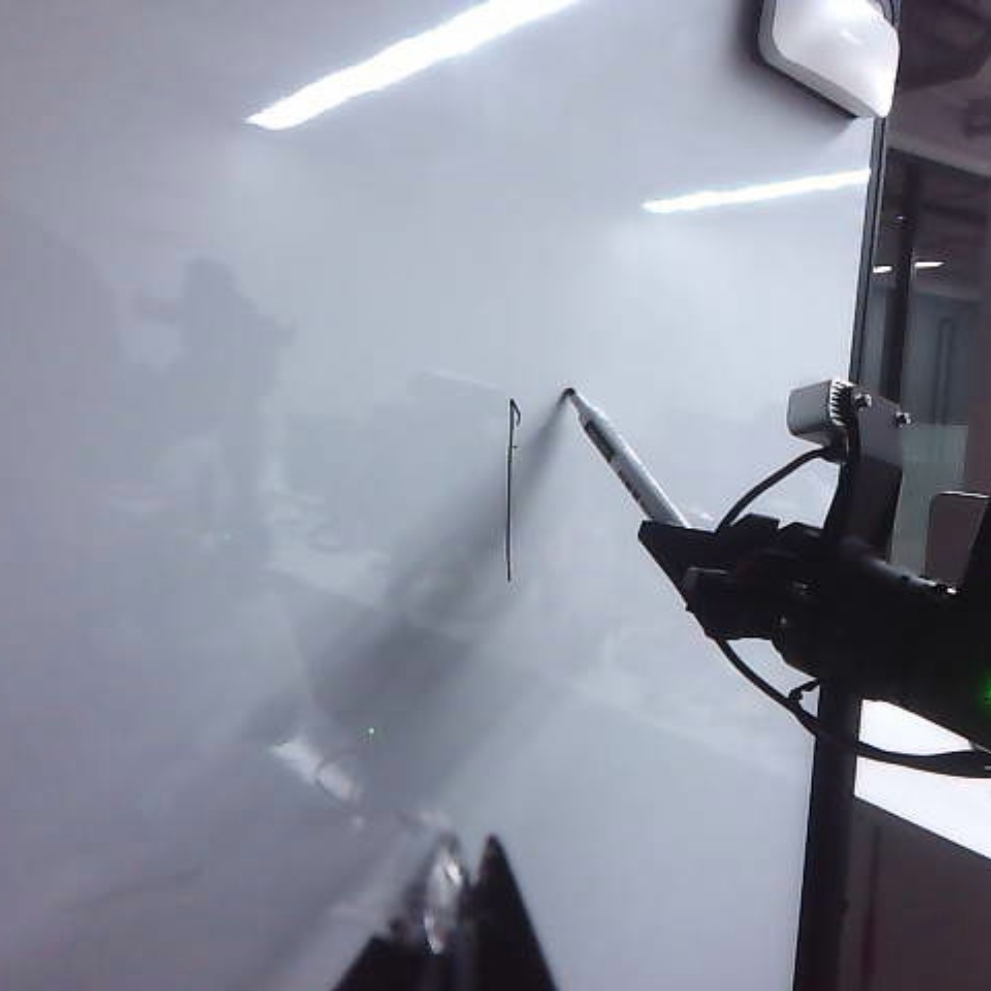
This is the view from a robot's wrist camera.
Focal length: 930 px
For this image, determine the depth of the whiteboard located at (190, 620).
16.0 inches

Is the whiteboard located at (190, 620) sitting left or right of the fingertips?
left

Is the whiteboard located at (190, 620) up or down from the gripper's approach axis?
down

